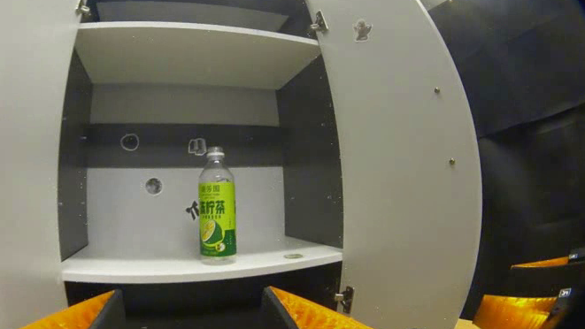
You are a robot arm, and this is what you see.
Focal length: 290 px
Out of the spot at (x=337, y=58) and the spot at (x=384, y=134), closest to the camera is the spot at (x=384, y=134).
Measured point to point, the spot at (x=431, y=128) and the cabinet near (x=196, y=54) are 0.43 m apart.
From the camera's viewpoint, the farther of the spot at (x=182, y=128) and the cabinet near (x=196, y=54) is the spot at (x=182, y=128).
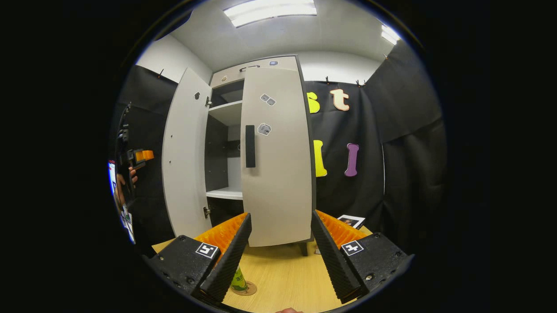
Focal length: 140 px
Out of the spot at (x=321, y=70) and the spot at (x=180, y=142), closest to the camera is the spot at (x=180, y=142).
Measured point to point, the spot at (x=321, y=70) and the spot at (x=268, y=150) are 1.39 m apart.
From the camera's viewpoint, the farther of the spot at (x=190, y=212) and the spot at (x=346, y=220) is the spot at (x=346, y=220).
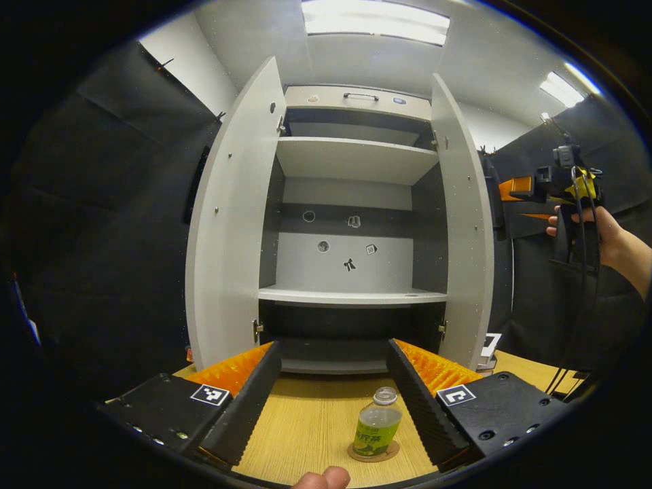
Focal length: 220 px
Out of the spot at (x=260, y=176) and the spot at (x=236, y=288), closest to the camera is the spot at (x=236, y=288).
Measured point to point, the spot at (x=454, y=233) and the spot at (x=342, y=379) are 0.58 m apart.
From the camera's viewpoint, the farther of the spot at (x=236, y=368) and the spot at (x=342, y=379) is the spot at (x=342, y=379).
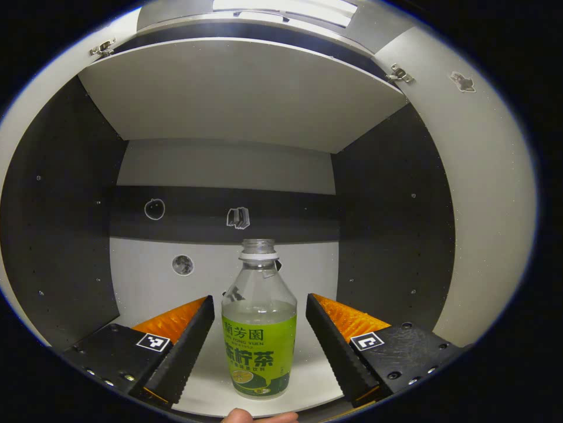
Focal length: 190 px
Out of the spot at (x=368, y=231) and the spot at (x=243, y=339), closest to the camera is the spot at (x=243, y=339).
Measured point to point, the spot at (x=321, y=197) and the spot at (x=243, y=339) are 0.34 m apart.
